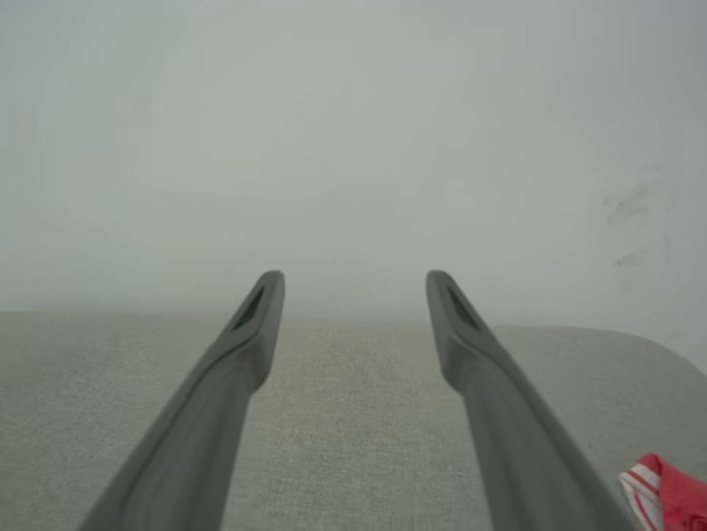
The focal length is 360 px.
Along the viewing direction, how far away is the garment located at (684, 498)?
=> 21.6 centimetres
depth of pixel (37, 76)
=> 53.2 centimetres
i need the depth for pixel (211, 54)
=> 49.6 centimetres
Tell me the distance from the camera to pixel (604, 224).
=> 53.8 centimetres
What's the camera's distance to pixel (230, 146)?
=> 54.5 centimetres
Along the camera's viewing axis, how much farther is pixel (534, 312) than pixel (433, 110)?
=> 11.1 centimetres
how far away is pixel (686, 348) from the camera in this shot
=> 60.8 centimetres
